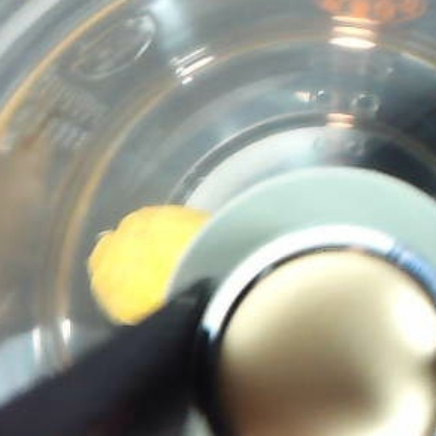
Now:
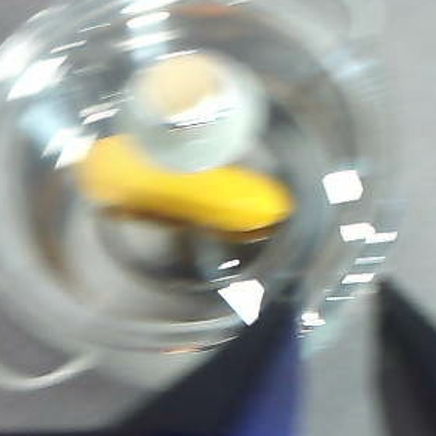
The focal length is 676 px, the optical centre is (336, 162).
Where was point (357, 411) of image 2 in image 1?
out of view
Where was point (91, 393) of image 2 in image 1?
out of view
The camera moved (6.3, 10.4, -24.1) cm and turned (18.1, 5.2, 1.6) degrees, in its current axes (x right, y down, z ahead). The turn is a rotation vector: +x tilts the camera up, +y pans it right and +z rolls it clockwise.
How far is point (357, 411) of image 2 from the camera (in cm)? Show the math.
Match in image 1: out of view, so can't triangulate
Depth by eye ≈ 46.3 cm
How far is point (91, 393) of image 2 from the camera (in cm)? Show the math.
Match in image 1: out of view, so can't triangulate
Depth by eye ≈ 45.4 cm
